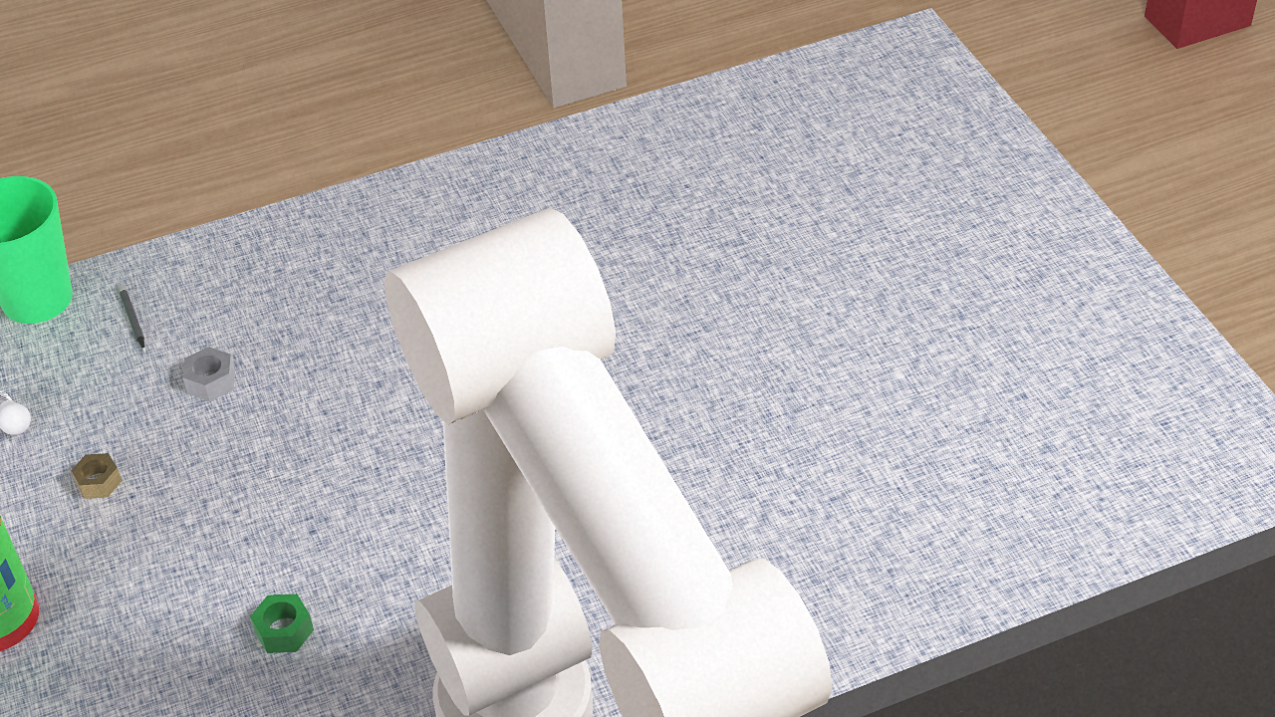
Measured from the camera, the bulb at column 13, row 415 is 5.2 feet away.
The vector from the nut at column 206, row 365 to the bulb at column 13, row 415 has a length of 0.5 feet.
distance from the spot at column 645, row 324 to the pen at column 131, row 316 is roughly 1.5 feet
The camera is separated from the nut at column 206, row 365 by 5.4 feet.
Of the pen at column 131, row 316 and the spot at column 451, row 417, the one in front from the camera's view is the spot at column 451, row 417.
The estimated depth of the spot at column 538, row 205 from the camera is 5.8 feet.
